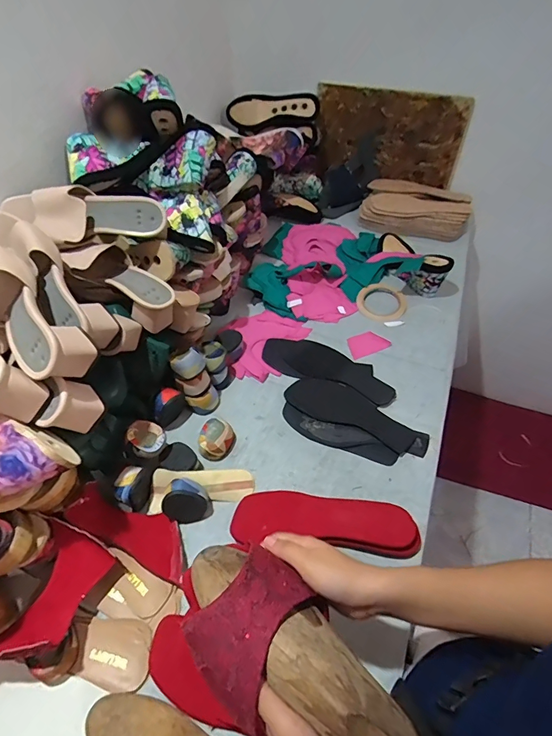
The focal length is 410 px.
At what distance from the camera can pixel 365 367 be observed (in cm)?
75.1

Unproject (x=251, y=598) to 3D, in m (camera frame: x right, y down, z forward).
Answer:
(-0.021, 0.196, 0.346)

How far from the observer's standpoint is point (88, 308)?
52.1 cm

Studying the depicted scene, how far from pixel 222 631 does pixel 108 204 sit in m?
0.568

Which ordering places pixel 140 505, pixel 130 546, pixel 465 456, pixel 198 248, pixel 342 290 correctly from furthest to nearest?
pixel 465 456 > pixel 342 290 > pixel 198 248 > pixel 140 505 > pixel 130 546

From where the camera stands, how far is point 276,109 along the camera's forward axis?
107.3 centimetres

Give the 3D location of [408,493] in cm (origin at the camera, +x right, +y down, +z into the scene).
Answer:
(19.4, 18.4, 59.7)

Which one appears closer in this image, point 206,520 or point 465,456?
point 206,520

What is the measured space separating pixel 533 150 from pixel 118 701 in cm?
103.9

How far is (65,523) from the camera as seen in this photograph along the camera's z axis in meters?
0.496

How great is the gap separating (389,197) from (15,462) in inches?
38.30

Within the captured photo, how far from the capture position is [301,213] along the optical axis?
107.8 cm

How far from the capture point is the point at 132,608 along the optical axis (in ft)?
1.671

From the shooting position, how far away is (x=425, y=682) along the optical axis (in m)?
0.396

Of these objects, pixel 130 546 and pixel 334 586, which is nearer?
pixel 334 586

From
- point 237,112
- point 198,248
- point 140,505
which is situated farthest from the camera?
point 237,112

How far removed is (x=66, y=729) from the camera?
1.429 feet

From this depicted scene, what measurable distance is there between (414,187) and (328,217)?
24.1cm

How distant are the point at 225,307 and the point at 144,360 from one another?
10.43 inches

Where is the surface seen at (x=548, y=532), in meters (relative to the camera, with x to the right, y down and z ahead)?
(0.880, 0.531, 1.315)

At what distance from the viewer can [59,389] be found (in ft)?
1.514

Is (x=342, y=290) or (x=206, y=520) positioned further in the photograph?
(x=342, y=290)

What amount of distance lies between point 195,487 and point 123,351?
0.735 feet
